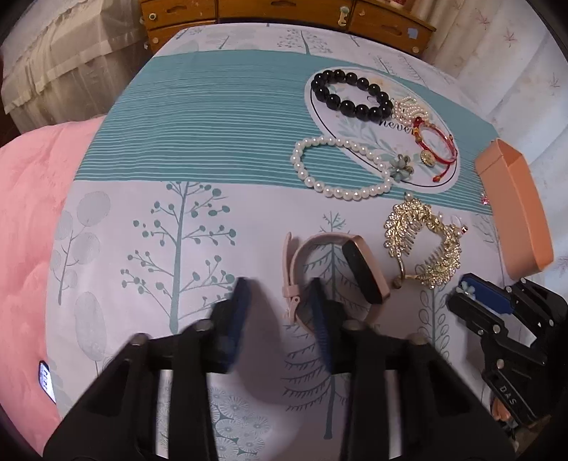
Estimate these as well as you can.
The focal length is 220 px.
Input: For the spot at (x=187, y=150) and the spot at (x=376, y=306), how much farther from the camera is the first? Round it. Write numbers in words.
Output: one inch
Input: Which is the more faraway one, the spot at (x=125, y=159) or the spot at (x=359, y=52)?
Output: the spot at (x=359, y=52)
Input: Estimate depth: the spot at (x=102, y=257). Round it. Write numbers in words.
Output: five inches
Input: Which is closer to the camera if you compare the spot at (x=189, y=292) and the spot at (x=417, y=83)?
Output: the spot at (x=189, y=292)
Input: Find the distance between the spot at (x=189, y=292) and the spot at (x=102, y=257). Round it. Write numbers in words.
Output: three inches
